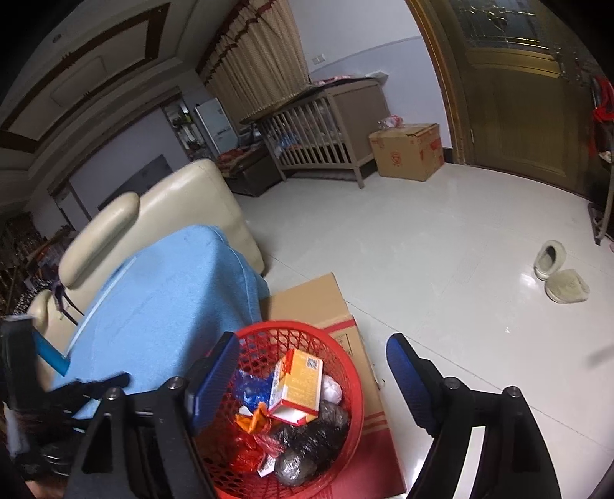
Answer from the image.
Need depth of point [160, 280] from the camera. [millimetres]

463 millimetres

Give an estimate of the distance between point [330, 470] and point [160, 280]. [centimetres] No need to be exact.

50 centimetres

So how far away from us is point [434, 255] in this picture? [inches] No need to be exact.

41 inches

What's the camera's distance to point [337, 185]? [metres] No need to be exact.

2.03 metres

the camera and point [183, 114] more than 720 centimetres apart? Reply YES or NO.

NO

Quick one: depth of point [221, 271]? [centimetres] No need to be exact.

40 centimetres

